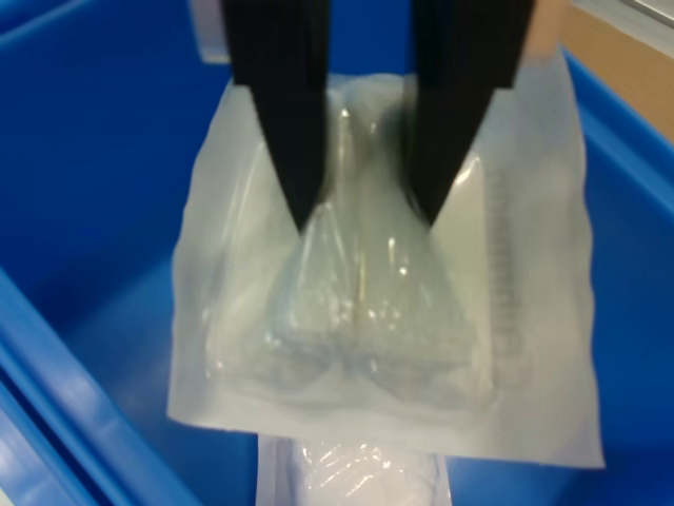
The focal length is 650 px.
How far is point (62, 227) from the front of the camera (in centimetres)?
22.0

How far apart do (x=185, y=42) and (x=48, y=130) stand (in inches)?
1.89

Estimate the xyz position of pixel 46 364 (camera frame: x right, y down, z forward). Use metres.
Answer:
(-0.056, 0.022, 0.126)

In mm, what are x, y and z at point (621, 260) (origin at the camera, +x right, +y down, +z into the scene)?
(82, 3, 190)

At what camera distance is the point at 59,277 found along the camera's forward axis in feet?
0.783

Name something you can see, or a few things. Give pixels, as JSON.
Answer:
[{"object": "white packet", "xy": [390, 306]}]

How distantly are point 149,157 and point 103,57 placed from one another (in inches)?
1.92

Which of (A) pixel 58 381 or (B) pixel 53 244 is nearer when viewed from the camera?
(A) pixel 58 381

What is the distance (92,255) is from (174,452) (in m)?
0.079

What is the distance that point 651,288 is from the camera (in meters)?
0.188

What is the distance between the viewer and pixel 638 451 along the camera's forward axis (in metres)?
0.237

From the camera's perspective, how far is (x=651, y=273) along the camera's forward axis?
0.184 meters

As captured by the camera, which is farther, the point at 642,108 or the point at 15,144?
the point at 642,108

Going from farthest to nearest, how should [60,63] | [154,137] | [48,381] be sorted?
[154,137] → [60,63] → [48,381]

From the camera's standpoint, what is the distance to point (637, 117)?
167 mm

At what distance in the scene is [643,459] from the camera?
23.5 cm

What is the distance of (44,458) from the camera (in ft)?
0.384

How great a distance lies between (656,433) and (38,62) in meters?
0.225
